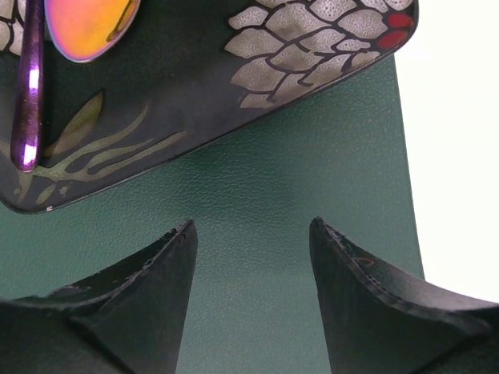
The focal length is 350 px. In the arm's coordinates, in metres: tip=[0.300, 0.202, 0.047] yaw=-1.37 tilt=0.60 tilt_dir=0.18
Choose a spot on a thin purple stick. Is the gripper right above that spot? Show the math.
Thin purple stick: pixel (26, 125)
Spot straight below the gripper: (253, 204)
Error right in the picture ≈ -0.095 m
Error up in the picture ≈ 0.043 m
Picture right, in the arm's axes = (cos(yaw), sin(yaw)) = (cos(-1.37), sin(-1.37)) = (0.199, -0.980)
Picture up, in the arm's axes = (-sin(yaw), cos(yaw)) = (0.980, 0.199)
Move = error right × picture right + error up × picture up = -0.095 × (0.199, -0.980) + 0.043 × (0.980, 0.199) = (0.023, 0.102) m
New position = tip + move = (0.300, 0.202) + (0.023, 0.102) = (0.323, 0.304) m
Length of the move = √(0.023² + 0.102²) = 0.105 m
Lined up (within 0.02 m)? 0.105 ≥ 0.02, so no
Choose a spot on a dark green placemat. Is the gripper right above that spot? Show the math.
Dark green placemat: pixel (312, 163)
Spot straight below the gripper: (253, 204)
Error right in the picture ≈ 0.030 m
Error up in the picture ≈ 0.020 m
Picture right, in the arm's axes = (cos(yaw), sin(yaw)) = (cos(-1.37), sin(-1.37)) = (0.199, -0.980)
Picture up, in the arm's axes = (-sin(yaw), cos(yaw)) = (0.980, 0.199)
Move = error right × picture right + error up × picture up = 0.030 × (0.199, -0.980) + 0.020 × (0.980, 0.199) = (0.026, -0.025) m
New position = tip + move = (0.300, 0.202) + (0.026, -0.025) = (0.326, 0.177) m
Length of the move = √(0.026² + (-0.025)²) = 0.036 m
Lined up (within 0.02 m)? 0.036 ≥ 0.02, so no
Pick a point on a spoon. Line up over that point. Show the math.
Spoon: pixel (90, 14)
Spot straight below the gripper: (253, 204)
Error right in the picture ≈ -0.059 m
Error up in the picture ≈ 0.085 m
Picture right, in the arm's axes = (cos(yaw), sin(yaw)) = (cos(-1.37), sin(-1.37)) = (0.199, -0.980)
Picture up, in the arm's axes = (-sin(yaw), cos(yaw)) = (0.980, 0.199)
Move = error right × picture right + error up × picture up = -0.059 × (0.199, -0.980) + 0.085 × (0.980, 0.199) = (0.072, 0.075) m
New position = tip + move = (0.300, 0.202) + (0.072, 0.075) = (0.372, 0.277) m
Length of the move = √(0.072² + 0.075²) = 0.104 m
Lined up before the move (within 0.02 m)? 0.104 ≥ 0.02, so no
